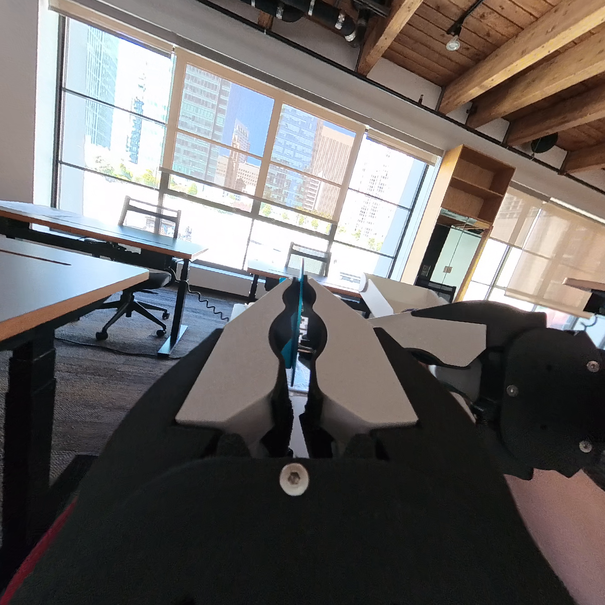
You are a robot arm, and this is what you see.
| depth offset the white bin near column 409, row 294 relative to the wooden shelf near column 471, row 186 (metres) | -2.57 |
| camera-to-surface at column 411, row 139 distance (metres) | 3.52 |
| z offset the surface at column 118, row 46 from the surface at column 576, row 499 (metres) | 2.72 |
